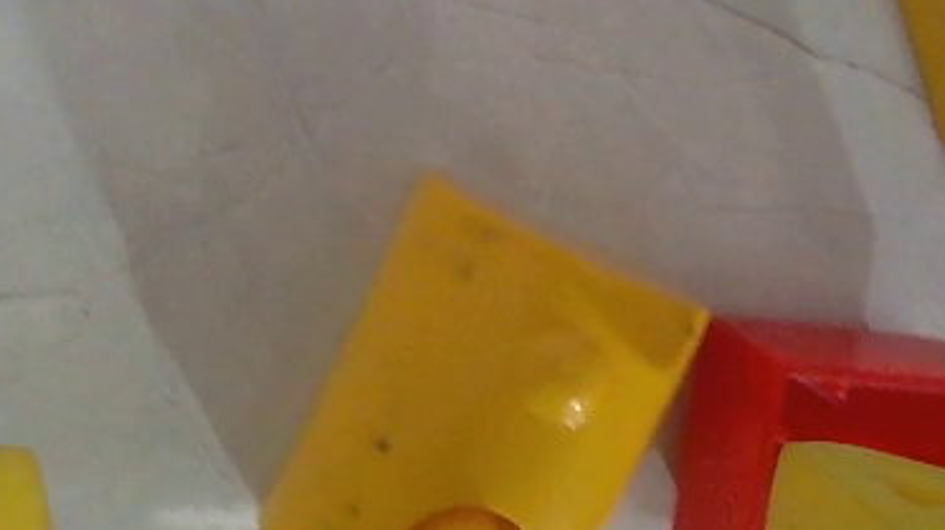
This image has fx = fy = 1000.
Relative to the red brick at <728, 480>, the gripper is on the left.
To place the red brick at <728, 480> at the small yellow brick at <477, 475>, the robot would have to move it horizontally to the left in the image.
